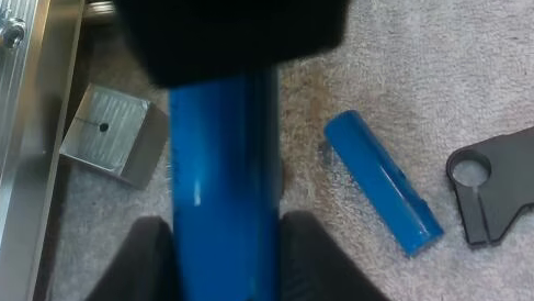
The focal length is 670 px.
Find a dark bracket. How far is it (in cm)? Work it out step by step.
Location: (491, 204)
Edges: (487, 140), (512, 224)
Apparent size = √((512 - 487)² + (224 - 140)²) = 88 px
Actual size ≈ 3.4 cm
Depth = focal length × actual size / apparent size = 670 × 3.4 / 88 = 25.9 cm
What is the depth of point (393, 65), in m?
0.316
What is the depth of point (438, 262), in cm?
27.7
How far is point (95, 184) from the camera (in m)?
0.354
